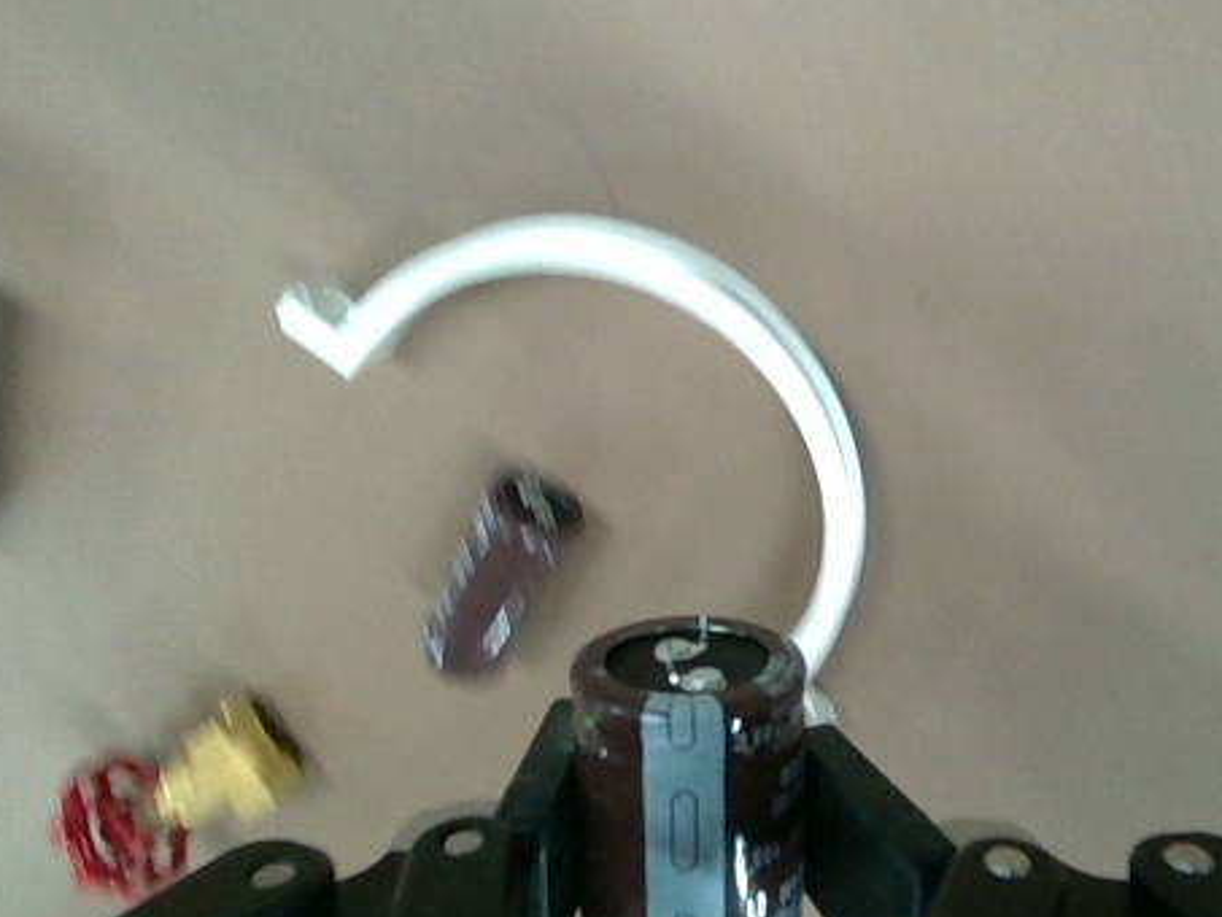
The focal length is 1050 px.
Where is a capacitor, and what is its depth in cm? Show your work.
Location: (689, 753)
Endpoints: (581, 826), (802, 826)
Size in pixels = 802 - 581 = 221 px
Real size ≈ 2.9 cm
Depth = focal length * real size / size in pixels = 1050 * 2.9 / 221 = 13.8 cm
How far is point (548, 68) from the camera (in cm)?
27.9
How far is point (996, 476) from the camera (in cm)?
29.1
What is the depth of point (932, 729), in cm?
32.0
